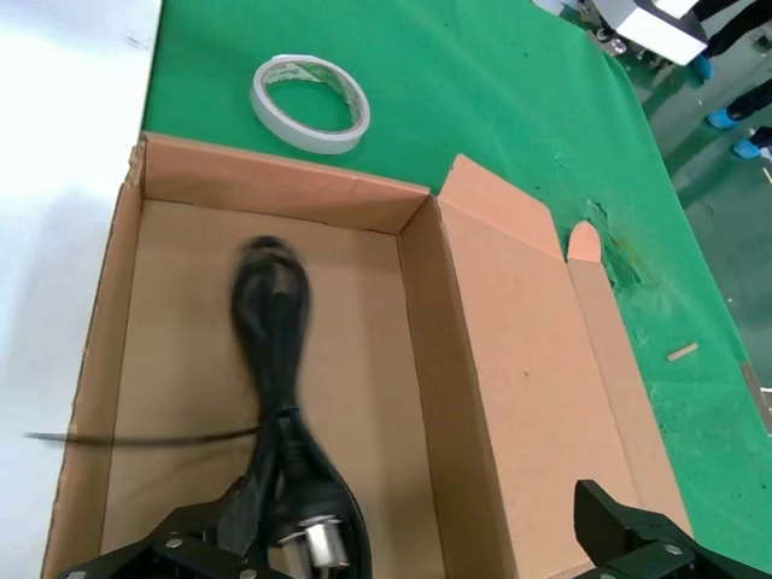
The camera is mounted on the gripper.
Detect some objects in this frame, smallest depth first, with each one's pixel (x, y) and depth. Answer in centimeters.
- open cardboard box: [461, 374]; 27.7 cm
- white tape roll: [279, 68]; 36.2 cm

